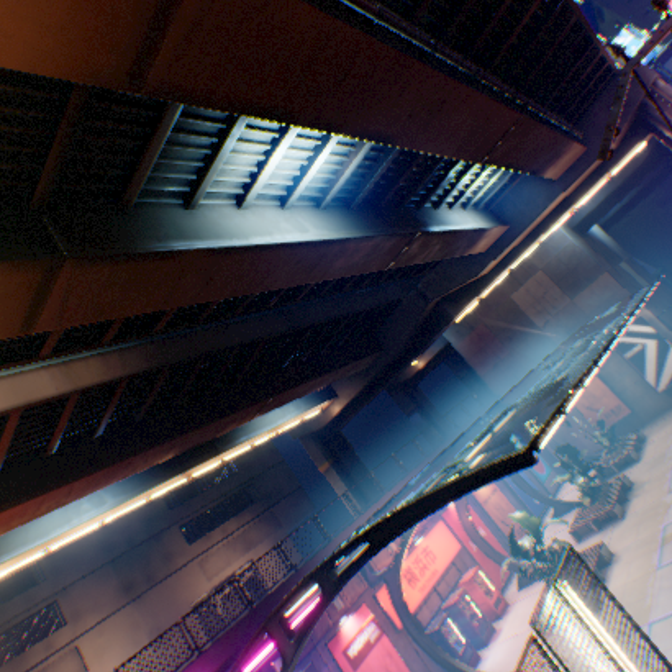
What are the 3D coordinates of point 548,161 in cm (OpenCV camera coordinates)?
(974, -811, 2374)

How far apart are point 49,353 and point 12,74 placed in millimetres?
8142

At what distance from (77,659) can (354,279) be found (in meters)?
29.4

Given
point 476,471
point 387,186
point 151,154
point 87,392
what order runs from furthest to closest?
point 387,186
point 87,392
point 476,471
point 151,154

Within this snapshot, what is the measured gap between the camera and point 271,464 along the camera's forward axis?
51.7 m

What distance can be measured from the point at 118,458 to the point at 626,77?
19.2 m

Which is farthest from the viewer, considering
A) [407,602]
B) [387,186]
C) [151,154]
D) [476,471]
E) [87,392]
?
[407,602]

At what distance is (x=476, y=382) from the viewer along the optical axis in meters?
62.4

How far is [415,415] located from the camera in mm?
51833

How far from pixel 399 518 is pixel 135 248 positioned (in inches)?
327

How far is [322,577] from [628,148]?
25.0m

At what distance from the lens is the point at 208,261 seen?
11944 mm

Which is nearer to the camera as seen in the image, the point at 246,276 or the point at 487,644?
the point at 246,276

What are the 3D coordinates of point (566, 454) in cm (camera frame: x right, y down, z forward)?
(1202, 604, 2879)

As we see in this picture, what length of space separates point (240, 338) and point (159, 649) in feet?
86.0

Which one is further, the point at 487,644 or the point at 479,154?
the point at 487,644

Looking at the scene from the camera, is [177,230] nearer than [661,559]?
Yes

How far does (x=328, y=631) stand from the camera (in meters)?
21.1

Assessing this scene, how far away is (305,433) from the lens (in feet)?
133

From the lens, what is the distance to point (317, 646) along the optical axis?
2054cm

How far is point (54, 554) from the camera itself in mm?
36130

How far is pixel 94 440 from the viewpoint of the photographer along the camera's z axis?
63.4 feet

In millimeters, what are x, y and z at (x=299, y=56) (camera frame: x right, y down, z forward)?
(-626, -4737, 8379)
